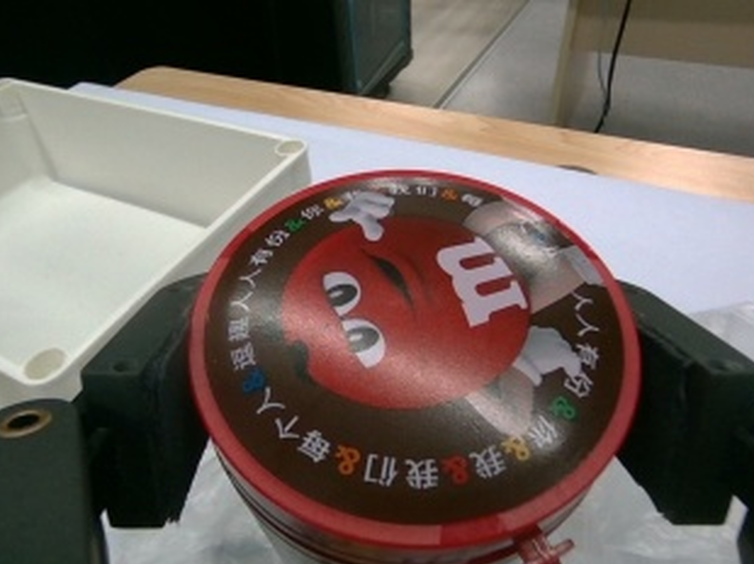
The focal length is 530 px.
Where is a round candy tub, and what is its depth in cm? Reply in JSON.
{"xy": [414, 341], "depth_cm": 7.6}
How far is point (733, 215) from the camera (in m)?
0.351
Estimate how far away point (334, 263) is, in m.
0.085
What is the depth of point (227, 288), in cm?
8.3
